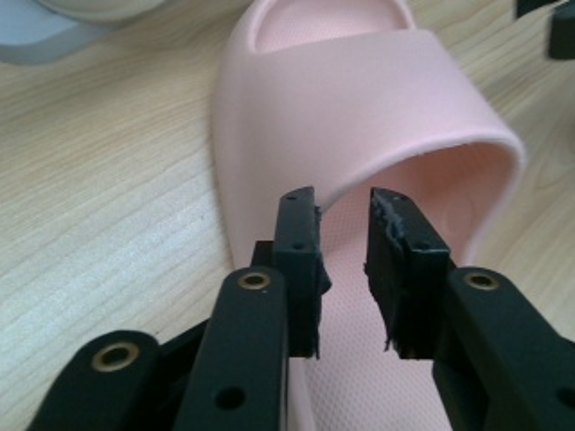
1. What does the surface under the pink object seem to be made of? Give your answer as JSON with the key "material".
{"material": "wood or wood-effect laminate"}
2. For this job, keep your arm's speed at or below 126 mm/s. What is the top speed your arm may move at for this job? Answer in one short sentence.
My arm may move at up to 126 mm/s.
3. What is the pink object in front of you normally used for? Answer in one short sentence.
It is normally worn on the foot as a slip-on slipper.
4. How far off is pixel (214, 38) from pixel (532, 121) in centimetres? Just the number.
20.1
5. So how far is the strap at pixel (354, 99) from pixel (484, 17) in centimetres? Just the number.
19.7
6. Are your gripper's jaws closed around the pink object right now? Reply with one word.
No
